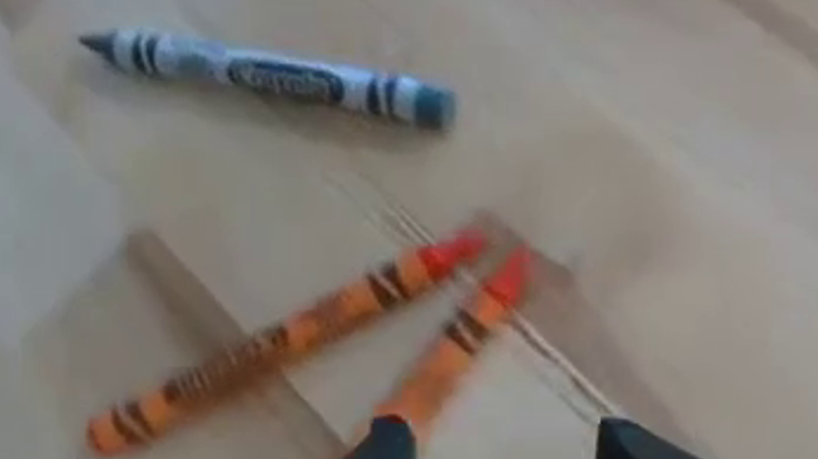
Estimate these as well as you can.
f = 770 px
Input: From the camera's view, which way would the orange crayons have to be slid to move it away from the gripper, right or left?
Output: left
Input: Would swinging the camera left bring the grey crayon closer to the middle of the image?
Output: yes
